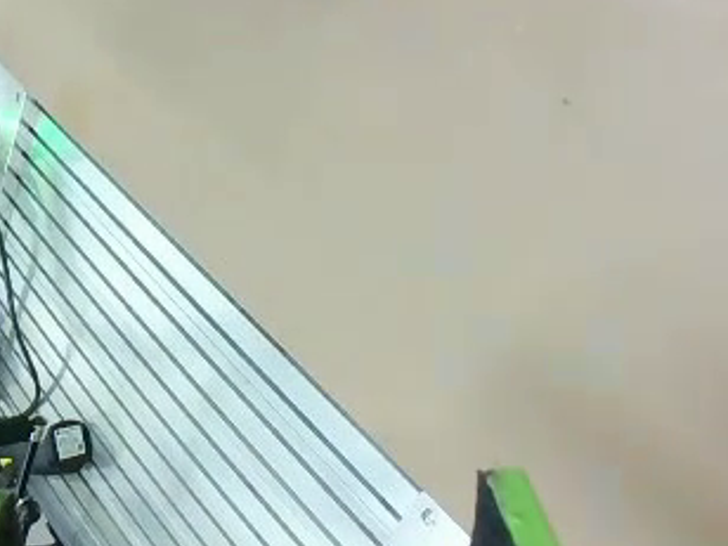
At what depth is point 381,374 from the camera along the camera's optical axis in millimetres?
402

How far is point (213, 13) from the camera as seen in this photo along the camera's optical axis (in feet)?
1.48

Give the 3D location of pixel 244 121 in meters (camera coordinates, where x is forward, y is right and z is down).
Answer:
(0.443, -0.062, -0.080)

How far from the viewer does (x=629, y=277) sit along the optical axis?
0.32 meters

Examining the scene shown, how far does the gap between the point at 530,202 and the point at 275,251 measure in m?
0.15

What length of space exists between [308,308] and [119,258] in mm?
379

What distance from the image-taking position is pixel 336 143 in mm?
406

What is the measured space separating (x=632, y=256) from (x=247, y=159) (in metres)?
0.21

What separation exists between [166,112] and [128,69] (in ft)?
0.16

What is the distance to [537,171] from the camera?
341 mm

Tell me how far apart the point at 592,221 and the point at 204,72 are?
0.24 m

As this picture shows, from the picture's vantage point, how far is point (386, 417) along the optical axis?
15.80 inches

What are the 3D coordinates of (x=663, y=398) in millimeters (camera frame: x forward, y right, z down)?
(315, 116, 48)

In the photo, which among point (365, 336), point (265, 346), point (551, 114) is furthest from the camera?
point (265, 346)

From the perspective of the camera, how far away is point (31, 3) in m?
0.57

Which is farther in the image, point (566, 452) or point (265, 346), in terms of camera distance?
point (265, 346)

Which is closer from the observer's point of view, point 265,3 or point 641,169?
point 641,169

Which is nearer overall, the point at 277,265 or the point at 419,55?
the point at 419,55

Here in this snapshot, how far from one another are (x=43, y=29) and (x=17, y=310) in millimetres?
415

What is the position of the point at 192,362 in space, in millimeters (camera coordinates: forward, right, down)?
(696, -141, 75)

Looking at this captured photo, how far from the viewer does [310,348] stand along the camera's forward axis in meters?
0.43

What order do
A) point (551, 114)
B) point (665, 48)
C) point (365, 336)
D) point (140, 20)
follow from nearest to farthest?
point (665, 48)
point (551, 114)
point (365, 336)
point (140, 20)

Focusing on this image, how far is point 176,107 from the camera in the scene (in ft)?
1.56
